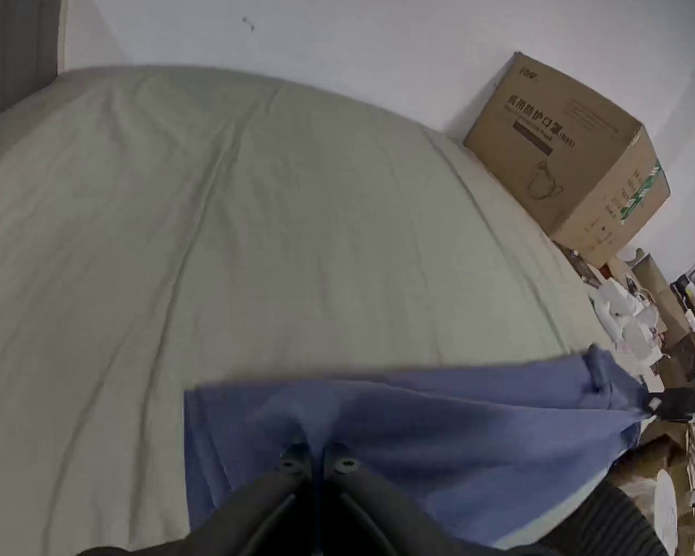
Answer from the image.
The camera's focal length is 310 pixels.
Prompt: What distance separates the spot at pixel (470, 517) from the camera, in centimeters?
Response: Its depth is about 16.1 cm.

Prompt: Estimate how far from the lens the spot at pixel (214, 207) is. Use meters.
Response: About 0.300 m.

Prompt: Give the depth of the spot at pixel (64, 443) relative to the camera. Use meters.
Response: That's 0.110 m.

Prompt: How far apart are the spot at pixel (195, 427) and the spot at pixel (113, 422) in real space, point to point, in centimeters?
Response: ~5.4 cm

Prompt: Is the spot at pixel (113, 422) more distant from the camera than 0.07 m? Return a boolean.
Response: True

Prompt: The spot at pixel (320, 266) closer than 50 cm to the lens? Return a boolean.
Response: True

